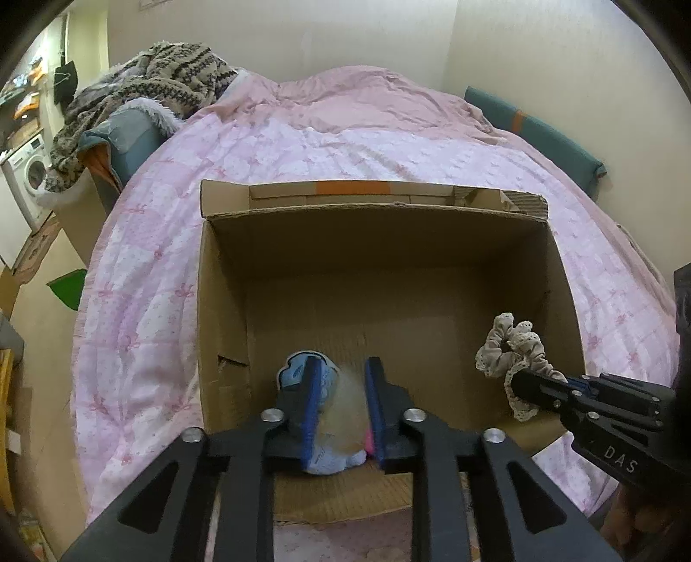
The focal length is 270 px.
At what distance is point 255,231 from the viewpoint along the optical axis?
0.540 ft

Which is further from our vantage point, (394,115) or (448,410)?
(394,115)

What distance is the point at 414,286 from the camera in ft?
0.847

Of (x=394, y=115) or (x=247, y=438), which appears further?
(x=394, y=115)

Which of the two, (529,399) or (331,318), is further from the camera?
(331,318)

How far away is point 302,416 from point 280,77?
5.179 ft

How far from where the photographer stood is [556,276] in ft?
0.594

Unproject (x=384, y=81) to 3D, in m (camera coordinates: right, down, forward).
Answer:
(0.216, -1.090, 1.031)

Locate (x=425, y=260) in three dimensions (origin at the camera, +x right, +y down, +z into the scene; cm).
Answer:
(8.0, -3.2, 24.7)

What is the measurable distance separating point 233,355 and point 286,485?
0.340ft

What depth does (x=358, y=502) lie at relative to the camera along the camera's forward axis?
0.120 meters

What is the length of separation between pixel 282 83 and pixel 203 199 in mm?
1388

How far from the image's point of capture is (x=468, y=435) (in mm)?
70

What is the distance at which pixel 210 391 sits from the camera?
4.84 inches

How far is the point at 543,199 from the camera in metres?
0.193

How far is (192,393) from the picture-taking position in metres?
0.215

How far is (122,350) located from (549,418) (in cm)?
43.4

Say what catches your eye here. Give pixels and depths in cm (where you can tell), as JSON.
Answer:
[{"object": "open cardboard box", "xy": [224, 328], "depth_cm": 16.4}, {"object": "scrunchie", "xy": [512, 345], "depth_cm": 14.7}, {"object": "soft plush toy", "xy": [341, 418]}, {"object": "pink quilt", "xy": [143, 276], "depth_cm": 25.8}, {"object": "teal cushion", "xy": [543, 129], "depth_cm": 73.6}]
